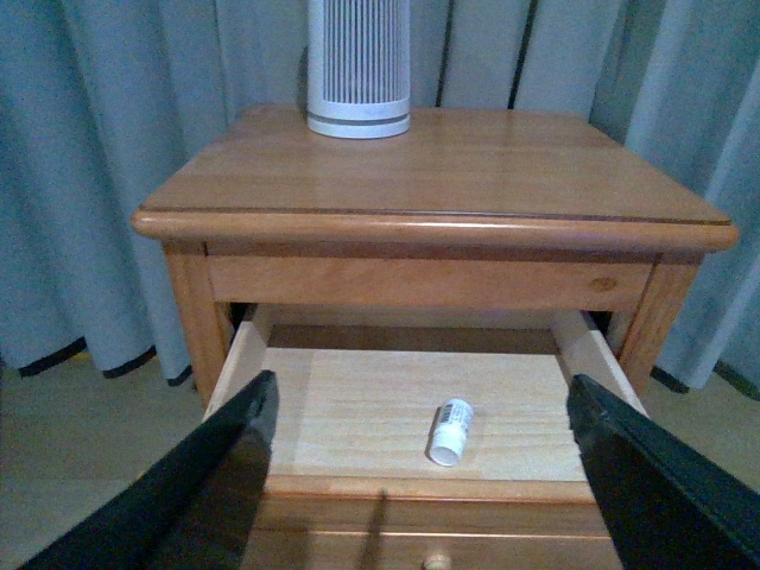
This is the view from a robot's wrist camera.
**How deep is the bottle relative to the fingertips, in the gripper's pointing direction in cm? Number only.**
22.3

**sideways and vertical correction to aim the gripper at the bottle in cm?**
5.4 right, 24.5 down

